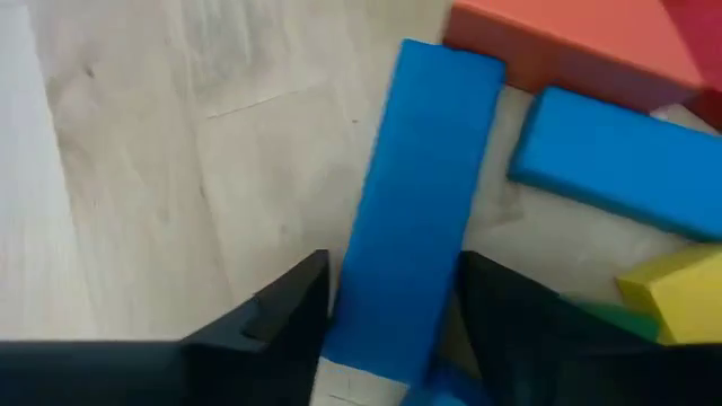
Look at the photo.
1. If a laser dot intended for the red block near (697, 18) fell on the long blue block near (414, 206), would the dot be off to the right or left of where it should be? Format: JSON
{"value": "left"}
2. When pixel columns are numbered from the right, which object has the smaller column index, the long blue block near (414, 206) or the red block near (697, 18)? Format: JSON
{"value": "the red block"}
